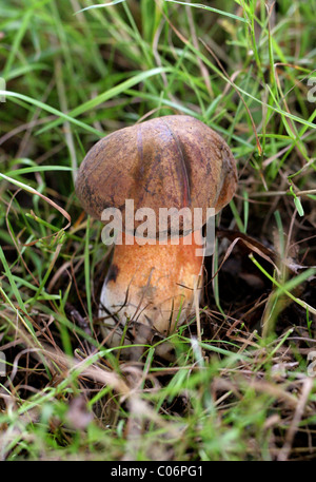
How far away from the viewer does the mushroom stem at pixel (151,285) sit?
11.6 inches
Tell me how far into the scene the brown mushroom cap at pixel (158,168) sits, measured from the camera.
10.4 inches
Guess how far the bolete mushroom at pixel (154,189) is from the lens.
10.3 inches
